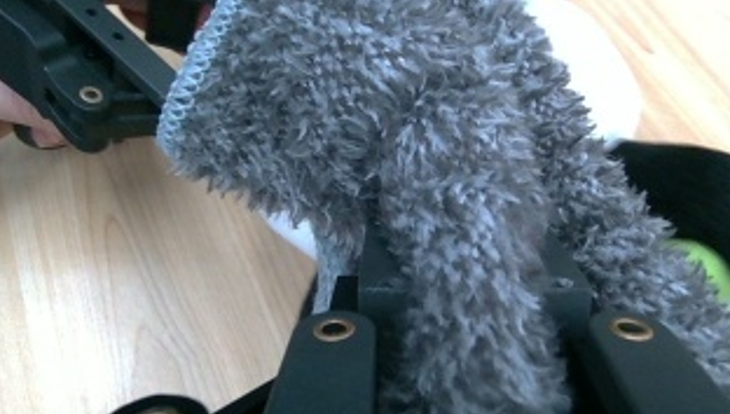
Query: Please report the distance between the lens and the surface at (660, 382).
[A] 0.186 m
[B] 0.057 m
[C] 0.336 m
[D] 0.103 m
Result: B
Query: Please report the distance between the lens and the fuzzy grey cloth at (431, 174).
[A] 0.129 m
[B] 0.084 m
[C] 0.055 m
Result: B
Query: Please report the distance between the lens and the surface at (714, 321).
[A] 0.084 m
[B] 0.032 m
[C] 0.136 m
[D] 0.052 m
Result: A
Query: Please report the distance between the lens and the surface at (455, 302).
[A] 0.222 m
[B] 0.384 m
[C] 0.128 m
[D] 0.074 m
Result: D
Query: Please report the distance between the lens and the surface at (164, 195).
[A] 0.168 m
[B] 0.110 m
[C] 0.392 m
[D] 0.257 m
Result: D
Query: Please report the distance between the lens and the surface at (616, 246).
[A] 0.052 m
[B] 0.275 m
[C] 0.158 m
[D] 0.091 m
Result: D
